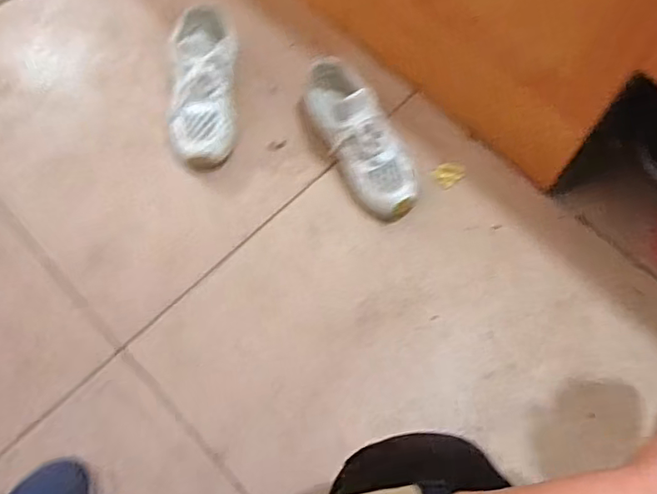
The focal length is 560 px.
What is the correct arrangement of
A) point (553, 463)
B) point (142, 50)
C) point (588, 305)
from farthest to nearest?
point (142, 50), point (588, 305), point (553, 463)

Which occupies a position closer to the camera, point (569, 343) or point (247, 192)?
point (569, 343)

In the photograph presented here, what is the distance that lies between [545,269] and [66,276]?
2.076 feet

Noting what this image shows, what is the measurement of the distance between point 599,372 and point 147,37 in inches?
32.40

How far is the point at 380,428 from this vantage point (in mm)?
691

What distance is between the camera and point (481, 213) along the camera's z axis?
781 mm

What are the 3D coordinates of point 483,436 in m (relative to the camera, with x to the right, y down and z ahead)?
(0.187, 0.228, 0.675)

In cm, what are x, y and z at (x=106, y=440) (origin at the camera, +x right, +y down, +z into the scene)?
(-26.5, 23.1, 69.6)

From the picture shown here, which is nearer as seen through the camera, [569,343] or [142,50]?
[569,343]

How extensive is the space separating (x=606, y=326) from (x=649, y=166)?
0.790ft

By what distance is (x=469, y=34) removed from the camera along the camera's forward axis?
2.269 feet

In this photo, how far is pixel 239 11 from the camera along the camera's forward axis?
950 millimetres

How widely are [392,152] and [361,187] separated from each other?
6.3 cm

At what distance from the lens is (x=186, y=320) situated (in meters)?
0.745

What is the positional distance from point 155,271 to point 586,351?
0.577 meters

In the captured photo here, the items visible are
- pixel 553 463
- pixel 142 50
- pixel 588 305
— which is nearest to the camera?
pixel 553 463

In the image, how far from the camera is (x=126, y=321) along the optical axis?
742 millimetres

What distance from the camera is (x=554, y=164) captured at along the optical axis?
717mm

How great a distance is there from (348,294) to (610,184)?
1.328 ft

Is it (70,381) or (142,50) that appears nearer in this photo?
(70,381)

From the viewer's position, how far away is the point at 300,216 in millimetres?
797

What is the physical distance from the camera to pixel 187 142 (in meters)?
0.784

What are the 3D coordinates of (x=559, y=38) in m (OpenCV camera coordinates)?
(0.249, -0.224, 0.588)
